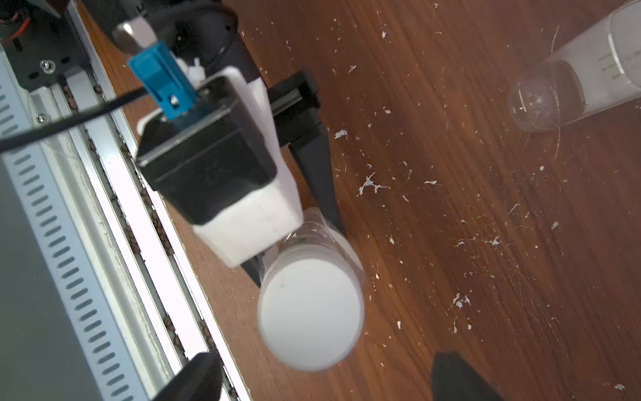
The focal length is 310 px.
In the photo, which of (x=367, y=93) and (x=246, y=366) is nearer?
(x=246, y=366)

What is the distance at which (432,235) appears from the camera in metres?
0.335

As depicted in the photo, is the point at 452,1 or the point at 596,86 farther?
the point at 452,1

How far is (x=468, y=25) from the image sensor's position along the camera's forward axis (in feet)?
1.168

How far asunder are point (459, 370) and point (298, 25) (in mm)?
345

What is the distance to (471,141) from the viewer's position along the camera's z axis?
34.5cm

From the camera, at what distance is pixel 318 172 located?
0.601 feet

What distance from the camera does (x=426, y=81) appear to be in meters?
0.347

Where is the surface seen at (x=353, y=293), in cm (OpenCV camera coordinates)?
(1.2, 3.1, 11.1)

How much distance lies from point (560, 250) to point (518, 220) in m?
0.056

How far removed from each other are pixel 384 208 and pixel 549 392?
248 mm

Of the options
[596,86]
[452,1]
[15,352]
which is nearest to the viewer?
[596,86]

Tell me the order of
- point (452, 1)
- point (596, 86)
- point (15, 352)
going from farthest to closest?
point (452, 1)
point (15, 352)
point (596, 86)

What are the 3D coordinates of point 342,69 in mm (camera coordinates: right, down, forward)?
(25, -136, 340)

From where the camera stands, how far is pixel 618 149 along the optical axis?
35.7 cm

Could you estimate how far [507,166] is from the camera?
1.137 feet

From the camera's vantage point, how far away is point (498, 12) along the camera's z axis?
1.182 ft

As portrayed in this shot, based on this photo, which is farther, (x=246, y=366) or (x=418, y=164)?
(x=418, y=164)

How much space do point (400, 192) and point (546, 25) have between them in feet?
0.844

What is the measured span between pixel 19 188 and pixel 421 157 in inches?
16.47

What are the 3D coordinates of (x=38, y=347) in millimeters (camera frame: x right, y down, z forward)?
(-275, 133, 296)

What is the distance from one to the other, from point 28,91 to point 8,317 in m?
0.211

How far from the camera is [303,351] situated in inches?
4.39
